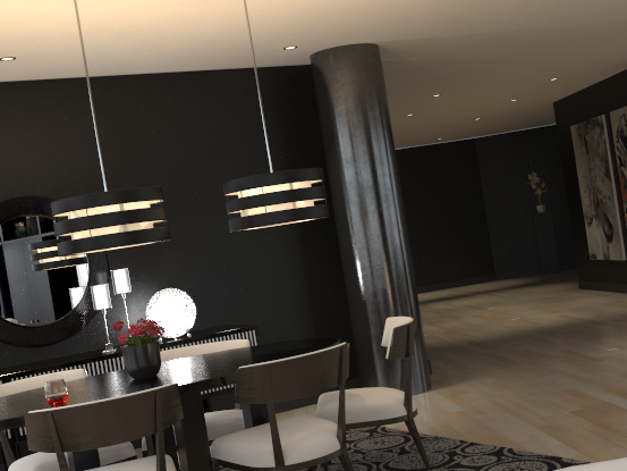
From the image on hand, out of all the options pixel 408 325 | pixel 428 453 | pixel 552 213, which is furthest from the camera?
pixel 552 213

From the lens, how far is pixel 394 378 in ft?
25.1

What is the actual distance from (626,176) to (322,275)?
5572 millimetres

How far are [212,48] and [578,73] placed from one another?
5.86m

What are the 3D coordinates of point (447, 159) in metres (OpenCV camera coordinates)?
(2.53, -1.43, 18.82)

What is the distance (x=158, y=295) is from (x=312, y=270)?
154cm

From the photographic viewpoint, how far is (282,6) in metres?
6.13

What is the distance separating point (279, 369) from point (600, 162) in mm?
9415

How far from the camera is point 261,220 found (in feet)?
16.7

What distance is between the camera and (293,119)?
816cm

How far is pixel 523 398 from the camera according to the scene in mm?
6831

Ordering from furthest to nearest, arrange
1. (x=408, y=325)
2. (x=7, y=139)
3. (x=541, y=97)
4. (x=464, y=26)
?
(x=541, y=97) → (x=464, y=26) → (x=7, y=139) → (x=408, y=325)

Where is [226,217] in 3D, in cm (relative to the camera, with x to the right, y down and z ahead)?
(-68, -14, 782)

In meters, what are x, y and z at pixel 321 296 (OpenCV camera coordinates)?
(0.07, 0.50, 8.16)

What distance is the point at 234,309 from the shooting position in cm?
779

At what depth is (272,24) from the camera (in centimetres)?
659

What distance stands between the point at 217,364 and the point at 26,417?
1.14m

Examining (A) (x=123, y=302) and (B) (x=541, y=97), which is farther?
(B) (x=541, y=97)

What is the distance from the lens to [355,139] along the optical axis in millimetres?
7669

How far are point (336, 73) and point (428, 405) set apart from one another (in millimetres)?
2604

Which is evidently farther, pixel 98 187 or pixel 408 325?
pixel 98 187

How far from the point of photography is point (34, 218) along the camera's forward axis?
7.14 metres

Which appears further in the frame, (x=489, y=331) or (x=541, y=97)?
(x=541, y=97)
